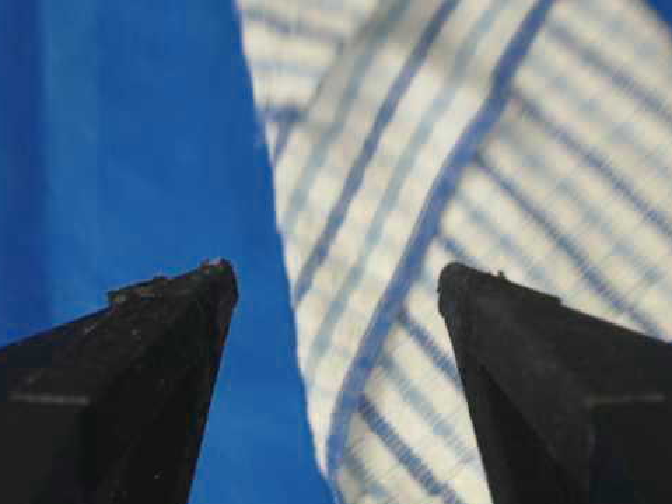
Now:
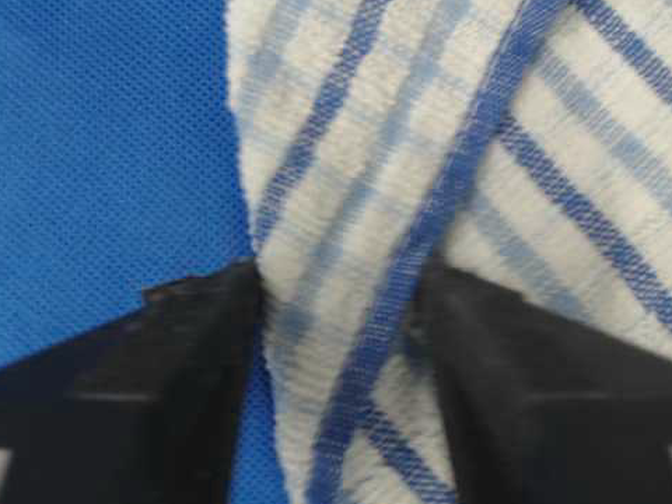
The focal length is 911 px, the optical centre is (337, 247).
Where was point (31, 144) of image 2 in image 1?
[157, 244]
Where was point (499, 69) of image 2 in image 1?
[432, 202]
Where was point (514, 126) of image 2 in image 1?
[442, 234]
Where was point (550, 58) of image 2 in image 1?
[462, 195]
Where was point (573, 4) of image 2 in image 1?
[475, 165]
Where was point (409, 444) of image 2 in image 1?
[383, 419]
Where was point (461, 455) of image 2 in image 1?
on the gripper
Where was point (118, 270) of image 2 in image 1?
hidden
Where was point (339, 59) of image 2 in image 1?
[342, 196]
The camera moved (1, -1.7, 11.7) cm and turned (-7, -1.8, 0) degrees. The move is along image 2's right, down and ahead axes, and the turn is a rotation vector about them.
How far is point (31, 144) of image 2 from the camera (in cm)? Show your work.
In image 1: (157, 244)
Lens distortion: small
Corrected for the turn = (157, 244) rotated by (7, 1.8, 0) degrees = (185, 132)
Parallax in x = 185 - 31 = 154 px
Pixels from centre = 185 - 337 = -152 px
Depth = (focal length * move right - pixels from centre * move ahead) / parallax = (911 * 1 - (-152) * 11.7) / 154 = (911 - (-1778.4)) / 154 = 2689.4 / 154 = 17.5 cm
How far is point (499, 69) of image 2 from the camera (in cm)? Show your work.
In image 1: (432, 202)
Lens distortion: small
Corrected for the turn = (432, 202) rotated by (7, 1.8, 0) degrees = (463, 89)
Parallax in x = 463 - 499 = -36 px
Pixels from centre = 463 - 337 = 126 px
Depth = (focal length * move right - pixels from centre * move ahead) / parallax = (911 * 1 - 126 * 11.7) / (-36) = (911 - 1474.2) / (-36) = -563.2 / (-36) = 15.6 cm
